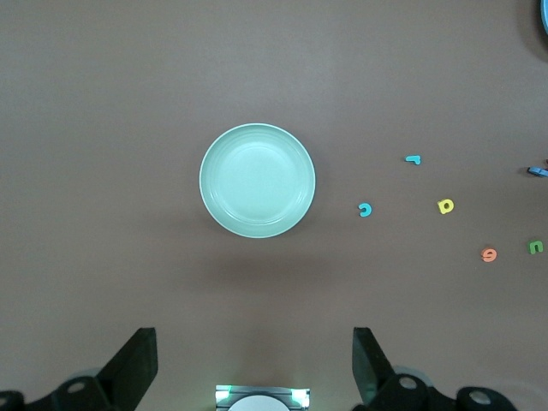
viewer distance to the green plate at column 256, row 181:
59 cm
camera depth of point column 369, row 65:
55 cm
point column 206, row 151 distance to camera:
58 cm
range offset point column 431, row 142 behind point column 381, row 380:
47 cm
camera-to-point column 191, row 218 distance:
61 cm
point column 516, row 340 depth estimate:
67 cm
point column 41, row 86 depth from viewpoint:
56 cm
